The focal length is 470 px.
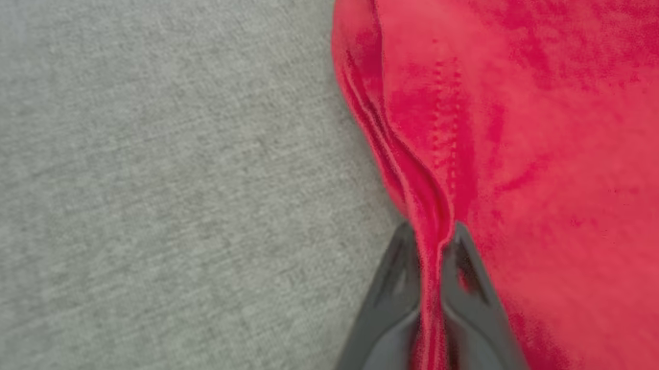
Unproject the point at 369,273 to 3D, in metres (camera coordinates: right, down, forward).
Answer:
(0.008, 0.018, 0.094)

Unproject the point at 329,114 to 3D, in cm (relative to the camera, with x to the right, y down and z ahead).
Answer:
(0.0, -1.8, 12.1)

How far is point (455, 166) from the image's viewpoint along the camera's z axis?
10.0cm

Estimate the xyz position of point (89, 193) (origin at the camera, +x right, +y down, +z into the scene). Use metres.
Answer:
(-0.050, 0.002, 0.110)

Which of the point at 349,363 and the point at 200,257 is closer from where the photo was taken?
the point at 349,363

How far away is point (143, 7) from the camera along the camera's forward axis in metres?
0.152

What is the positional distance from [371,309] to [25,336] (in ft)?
0.207

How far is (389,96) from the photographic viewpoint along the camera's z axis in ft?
0.352

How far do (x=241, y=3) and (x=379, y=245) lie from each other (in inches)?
3.69

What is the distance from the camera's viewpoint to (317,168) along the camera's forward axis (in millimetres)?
111

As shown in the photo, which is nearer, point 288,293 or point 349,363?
point 349,363

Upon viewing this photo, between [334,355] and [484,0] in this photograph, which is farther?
[484,0]

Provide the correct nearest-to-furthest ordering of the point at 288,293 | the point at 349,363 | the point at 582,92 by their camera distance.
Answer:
the point at 349,363
the point at 288,293
the point at 582,92

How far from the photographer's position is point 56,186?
0.111 meters

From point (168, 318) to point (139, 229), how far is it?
2.1 centimetres

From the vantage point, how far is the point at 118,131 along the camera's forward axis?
12.0cm

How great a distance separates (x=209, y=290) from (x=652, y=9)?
0.133 metres

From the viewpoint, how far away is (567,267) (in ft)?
0.284

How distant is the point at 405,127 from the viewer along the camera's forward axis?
0.342ft

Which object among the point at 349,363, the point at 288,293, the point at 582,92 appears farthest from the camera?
the point at 582,92

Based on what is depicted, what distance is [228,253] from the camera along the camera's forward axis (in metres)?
0.099

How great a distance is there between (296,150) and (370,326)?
52mm
